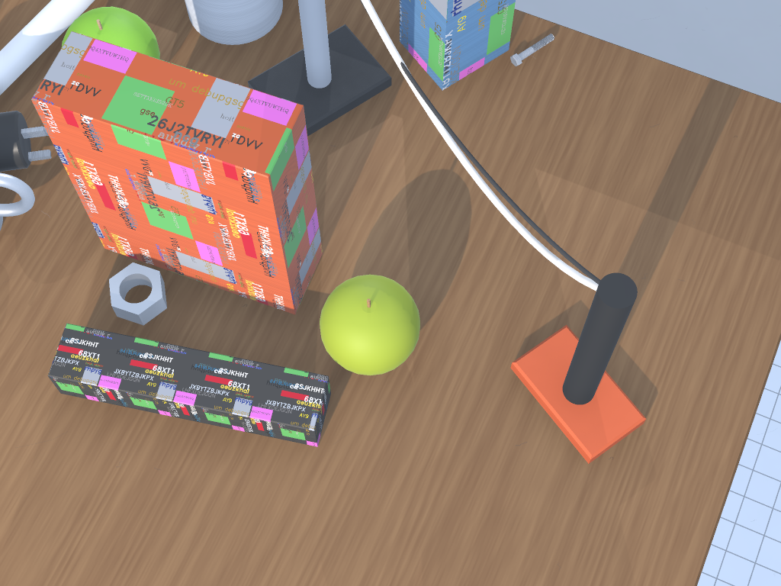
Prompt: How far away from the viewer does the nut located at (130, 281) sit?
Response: About 929 mm.

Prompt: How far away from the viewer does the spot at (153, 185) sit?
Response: About 809 mm.

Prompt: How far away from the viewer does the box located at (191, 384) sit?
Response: About 864 mm.

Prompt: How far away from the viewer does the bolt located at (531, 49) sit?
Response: About 1019 mm.

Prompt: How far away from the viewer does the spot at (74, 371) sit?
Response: About 869 mm.

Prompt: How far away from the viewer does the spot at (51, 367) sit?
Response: About 870 mm.

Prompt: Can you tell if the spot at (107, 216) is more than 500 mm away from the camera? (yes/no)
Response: Yes.

